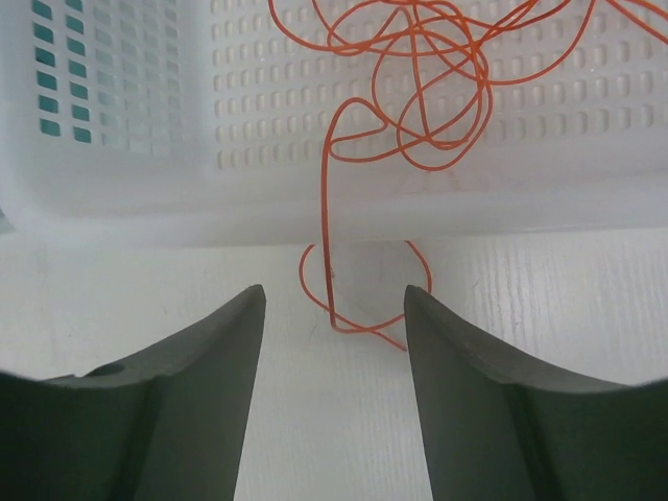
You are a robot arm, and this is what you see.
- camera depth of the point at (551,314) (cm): 23.0
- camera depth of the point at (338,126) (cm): 25.0
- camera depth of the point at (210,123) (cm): 26.6
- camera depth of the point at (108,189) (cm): 19.7
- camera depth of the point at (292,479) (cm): 26.0
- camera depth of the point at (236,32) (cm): 26.7
